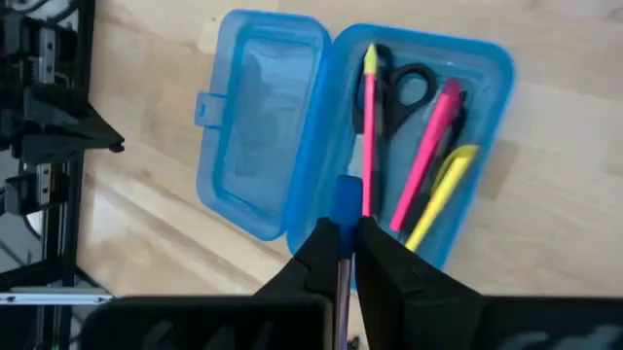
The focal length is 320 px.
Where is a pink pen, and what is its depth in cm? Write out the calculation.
Position in the image: (446, 108)
Opposite edges: (391, 228), (458, 83)
Span in pixels = sqrt((458 - 391)**2 + (228 - 83)**2) = 160 px
Real span ~ 13.0 cm
Depth = focal length * real span / span in pixels = 320 * 13.0 / 160 = 26.0 cm
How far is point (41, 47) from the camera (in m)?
0.394
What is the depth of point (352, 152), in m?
0.289
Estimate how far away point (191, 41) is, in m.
0.365
